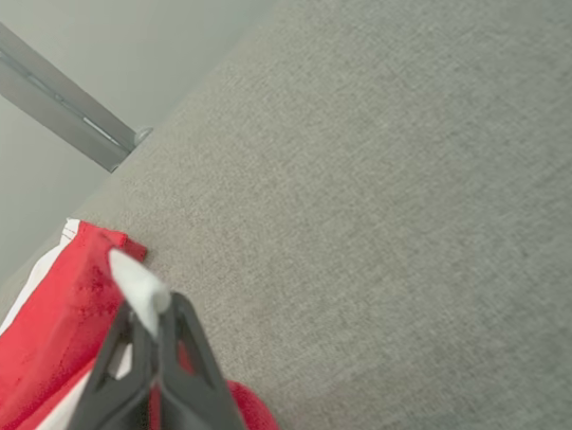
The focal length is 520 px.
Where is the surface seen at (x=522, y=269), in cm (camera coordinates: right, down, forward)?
(6.8, 1.7, 17.6)

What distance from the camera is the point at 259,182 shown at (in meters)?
0.266

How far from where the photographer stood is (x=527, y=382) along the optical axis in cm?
15.8

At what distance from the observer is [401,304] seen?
19.0 centimetres

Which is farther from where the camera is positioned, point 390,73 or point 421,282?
point 390,73

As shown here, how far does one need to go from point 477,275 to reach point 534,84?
73 millimetres

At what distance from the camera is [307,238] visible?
22.9cm

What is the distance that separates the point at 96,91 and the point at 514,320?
0.585 meters

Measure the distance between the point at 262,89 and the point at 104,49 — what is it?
37.8 cm

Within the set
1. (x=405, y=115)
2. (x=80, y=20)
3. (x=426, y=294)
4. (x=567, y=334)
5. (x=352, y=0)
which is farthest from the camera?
(x=80, y=20)

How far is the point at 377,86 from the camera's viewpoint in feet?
0.839

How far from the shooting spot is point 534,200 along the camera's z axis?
0.186 meters

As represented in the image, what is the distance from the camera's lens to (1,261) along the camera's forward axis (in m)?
0.720

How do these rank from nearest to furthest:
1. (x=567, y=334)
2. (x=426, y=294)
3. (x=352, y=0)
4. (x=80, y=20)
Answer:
(x=567, y=334) → (x=426, y=294) → (x=352, y=0) → (x=80, y=20)

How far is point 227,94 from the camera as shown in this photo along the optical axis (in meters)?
0.337

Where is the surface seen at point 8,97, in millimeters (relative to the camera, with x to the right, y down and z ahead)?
(-339, -151, 599)

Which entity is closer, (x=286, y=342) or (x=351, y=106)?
(x=286, y=342)

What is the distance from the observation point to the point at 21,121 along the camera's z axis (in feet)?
2.033

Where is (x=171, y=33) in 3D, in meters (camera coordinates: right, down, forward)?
(-0.134, -0.215, 0.621)

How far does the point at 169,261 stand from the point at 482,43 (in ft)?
0.547

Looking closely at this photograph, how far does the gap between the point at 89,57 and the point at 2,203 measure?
0.244 metres

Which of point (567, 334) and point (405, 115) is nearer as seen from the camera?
point (567, 334)

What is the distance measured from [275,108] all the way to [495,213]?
13.9cm
